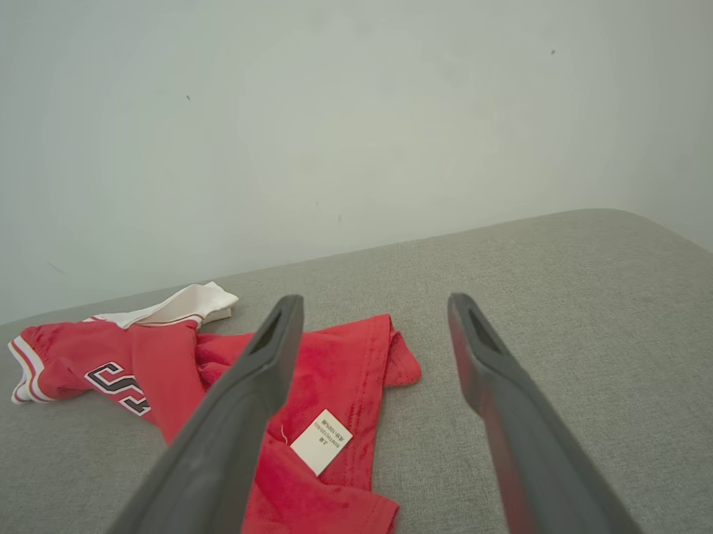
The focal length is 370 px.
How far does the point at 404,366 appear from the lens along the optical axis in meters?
0.27

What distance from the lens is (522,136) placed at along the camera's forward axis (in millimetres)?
573

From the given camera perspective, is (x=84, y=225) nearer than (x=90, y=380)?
No

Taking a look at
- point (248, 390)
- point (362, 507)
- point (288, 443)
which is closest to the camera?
point (248, 390)

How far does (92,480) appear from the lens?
10.53 inches

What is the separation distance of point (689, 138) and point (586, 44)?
256 mm

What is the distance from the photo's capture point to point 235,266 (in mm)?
709

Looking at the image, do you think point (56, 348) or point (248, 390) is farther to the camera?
point (56, 348)

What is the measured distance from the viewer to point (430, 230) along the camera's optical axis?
25.90 inches

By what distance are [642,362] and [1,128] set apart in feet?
3.01

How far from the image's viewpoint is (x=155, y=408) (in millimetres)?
262

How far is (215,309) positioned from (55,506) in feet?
0.61

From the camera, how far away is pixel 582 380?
0.809 feet

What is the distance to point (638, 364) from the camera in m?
0.25

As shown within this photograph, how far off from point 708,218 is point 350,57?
2.353ft

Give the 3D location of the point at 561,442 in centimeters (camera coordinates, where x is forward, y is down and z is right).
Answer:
(6.0, 3.1, 3.5)

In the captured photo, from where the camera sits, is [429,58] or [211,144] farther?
[211,144]

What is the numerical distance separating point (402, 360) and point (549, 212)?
19.76 inches

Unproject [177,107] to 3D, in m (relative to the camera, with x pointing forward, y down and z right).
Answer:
(0.579, -0.247, -0.278)

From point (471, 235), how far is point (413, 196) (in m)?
0.18

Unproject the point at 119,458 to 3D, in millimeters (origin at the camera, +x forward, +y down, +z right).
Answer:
(277, 142, -175)

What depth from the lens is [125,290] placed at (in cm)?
74.5

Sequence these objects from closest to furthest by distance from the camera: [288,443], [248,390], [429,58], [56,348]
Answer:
[248,390] → [288,443] → [56,348] → [429,58]
